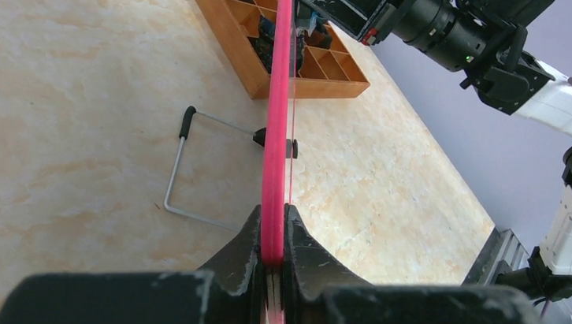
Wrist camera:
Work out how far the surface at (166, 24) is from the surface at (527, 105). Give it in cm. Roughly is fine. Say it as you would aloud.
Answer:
fifty centimetres
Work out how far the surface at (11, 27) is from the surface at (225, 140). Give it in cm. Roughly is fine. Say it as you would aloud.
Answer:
twenty-six centimetres
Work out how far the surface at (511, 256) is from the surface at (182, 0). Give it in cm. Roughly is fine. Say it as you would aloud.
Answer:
ninety-seven centimetres
